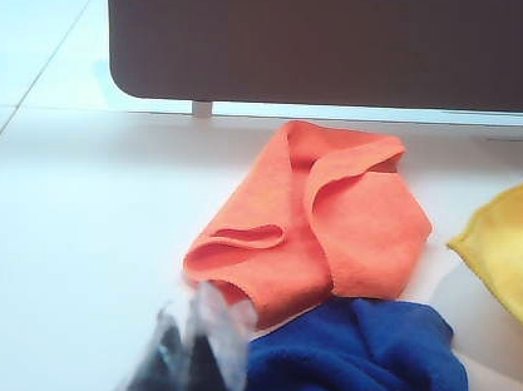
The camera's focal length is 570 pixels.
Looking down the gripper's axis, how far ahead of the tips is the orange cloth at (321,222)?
262 mm.

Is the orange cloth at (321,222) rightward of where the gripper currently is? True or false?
true

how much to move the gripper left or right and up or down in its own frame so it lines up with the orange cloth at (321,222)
67 mm right / 183 mm down.

